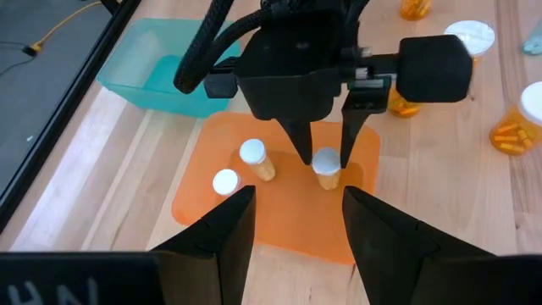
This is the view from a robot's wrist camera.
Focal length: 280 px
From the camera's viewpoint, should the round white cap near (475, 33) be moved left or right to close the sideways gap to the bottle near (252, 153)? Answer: left
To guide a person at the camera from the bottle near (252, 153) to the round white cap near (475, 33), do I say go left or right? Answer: right
